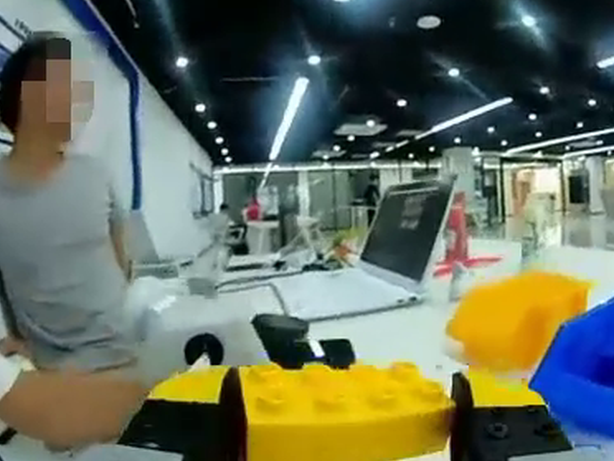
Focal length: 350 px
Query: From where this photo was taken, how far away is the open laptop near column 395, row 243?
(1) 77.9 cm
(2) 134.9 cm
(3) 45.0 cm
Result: (1)
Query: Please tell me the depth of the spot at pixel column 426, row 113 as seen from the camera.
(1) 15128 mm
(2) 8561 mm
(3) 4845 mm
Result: (3)
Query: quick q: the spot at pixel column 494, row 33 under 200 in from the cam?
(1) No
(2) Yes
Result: (2)
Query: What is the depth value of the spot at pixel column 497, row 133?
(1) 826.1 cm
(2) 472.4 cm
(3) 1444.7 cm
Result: (2)
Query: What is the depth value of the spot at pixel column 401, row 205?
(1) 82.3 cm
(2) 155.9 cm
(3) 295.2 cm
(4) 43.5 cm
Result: (1)
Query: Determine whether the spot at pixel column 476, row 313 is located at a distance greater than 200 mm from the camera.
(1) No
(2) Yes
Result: (2)
